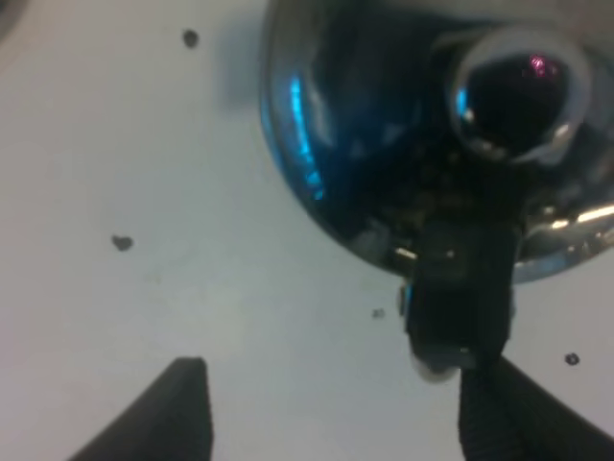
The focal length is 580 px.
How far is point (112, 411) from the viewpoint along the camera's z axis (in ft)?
0.751

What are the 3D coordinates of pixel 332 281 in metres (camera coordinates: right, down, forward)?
(0.008, 0.018, 0.208)

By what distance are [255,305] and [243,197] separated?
1.58 inches

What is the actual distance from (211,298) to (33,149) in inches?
3.24

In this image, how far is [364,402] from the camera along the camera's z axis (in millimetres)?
218

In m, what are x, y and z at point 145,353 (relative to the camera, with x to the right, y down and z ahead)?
(-0.063, 0.047, 0.225)

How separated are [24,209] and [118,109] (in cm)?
5.2

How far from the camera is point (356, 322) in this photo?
0.210m

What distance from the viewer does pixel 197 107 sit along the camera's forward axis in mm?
199

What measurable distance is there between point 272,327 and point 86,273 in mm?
72

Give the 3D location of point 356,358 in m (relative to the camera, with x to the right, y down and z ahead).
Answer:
(0.017, 0.046, 0.213)

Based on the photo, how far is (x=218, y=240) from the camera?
21.0 cm

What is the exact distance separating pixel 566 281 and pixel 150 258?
0.480ft

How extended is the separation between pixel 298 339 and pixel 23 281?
105 mm

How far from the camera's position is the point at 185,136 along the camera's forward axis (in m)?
0.203

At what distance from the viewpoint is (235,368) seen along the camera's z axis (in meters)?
0.221

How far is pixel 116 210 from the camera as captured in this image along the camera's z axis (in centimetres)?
21.2

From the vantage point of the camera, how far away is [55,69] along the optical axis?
20.2 cm
